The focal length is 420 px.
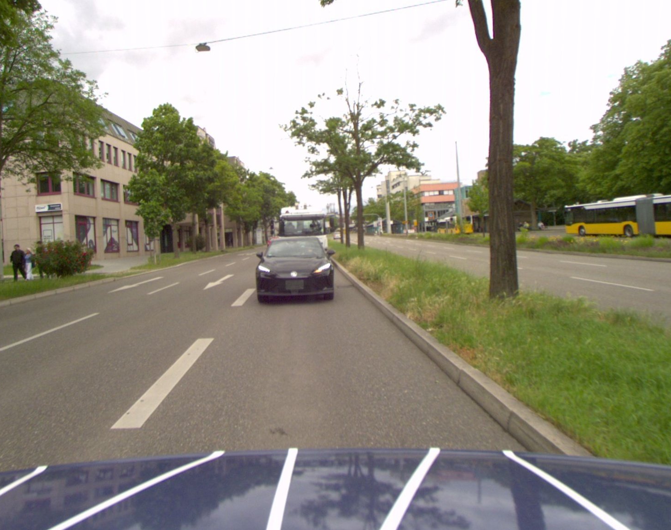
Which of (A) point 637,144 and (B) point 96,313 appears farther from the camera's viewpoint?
(A) point 637,144

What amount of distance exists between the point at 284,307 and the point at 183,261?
19.5 metres

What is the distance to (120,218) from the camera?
35956mm

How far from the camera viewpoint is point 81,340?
6.94 meters

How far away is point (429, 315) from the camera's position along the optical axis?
703 centimetres

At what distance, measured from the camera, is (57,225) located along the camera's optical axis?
29.1 meters

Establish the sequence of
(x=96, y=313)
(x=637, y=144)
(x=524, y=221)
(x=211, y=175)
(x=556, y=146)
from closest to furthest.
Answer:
(x=96, y=313), (x=211, y=175), (x=637, y=144), (x=556, y=146), (x=524, y=221)

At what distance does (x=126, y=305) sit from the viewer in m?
10.6

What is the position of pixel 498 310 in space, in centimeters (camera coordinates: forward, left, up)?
(694, -248, -70)

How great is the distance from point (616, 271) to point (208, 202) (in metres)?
34.0

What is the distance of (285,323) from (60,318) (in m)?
5.26

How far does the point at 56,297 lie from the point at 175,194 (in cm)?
1830

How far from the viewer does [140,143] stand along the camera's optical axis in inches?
1156

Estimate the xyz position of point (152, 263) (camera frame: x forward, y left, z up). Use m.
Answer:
(28.35, 13.15, 0.12)

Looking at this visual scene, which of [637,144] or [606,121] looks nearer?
[637,144]

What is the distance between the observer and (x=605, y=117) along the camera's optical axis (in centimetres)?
4148

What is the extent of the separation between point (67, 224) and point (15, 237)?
4.24 metres

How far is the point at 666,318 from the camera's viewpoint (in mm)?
8337

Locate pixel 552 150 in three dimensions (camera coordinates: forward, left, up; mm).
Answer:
(55136, -26702, 14602)

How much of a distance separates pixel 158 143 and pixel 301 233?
16039mm

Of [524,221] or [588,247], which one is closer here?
[588,247]

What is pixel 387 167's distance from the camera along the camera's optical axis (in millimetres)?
28742

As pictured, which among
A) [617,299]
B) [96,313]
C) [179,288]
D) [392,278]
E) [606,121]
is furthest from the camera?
[606,121]
